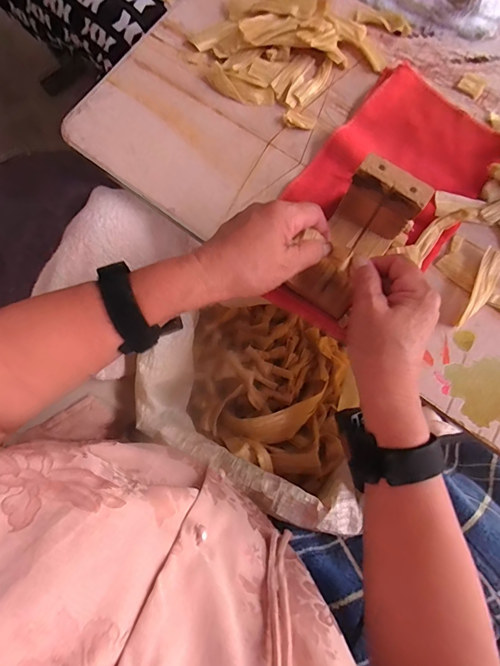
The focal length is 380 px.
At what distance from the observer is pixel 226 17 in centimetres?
41.2

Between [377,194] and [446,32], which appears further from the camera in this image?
[446,32]

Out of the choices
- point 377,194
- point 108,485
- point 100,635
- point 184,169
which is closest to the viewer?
point 100,635

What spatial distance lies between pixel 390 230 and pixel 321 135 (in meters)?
0.138

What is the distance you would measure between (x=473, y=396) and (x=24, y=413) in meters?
0.378

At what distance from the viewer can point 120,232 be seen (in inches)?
15.15

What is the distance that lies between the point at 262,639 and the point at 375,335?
0.196 meters

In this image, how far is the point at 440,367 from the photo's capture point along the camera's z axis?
13.72 inches

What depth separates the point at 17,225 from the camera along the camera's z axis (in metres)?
0.642

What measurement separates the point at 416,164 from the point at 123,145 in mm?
300

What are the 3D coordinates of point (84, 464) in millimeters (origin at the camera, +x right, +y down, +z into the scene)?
(-96, 76, 219)

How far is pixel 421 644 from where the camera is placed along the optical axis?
0.233m

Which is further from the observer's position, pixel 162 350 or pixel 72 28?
pixel 72 28

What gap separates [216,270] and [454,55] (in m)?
0.380

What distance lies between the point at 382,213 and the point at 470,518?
308mm

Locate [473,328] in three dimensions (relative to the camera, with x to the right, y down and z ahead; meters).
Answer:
(0.209, -0.005, 0.354)

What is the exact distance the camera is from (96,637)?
0.154 metres

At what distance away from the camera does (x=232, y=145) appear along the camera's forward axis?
390mm

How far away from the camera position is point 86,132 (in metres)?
0.392

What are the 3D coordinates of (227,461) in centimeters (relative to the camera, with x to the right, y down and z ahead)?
(-2.4, 13.6, 39.7)

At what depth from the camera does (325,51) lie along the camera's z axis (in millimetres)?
387

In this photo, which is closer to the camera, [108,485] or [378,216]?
[108,485]

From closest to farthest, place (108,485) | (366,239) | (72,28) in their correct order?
(108,485), (366,239), (72,28)
